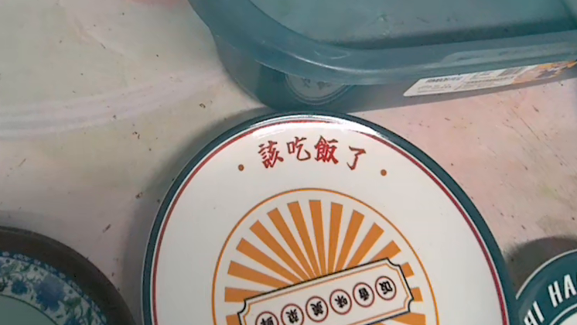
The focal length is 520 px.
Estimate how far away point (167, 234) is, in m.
0.254
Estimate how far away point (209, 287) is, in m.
0.255
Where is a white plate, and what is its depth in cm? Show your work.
Location: (324, 280)
Opposite edges: (144, 314), (506, 318)
Apparent size = sqrt((506 - 144)^2 + (318 - 314)^2) = 362 px
Actual size ≈ 17.7 cm
Depth = focal length * actual size / apparent size = 520 * 17.7 / 362 = 25.4 cm
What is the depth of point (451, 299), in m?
0.267
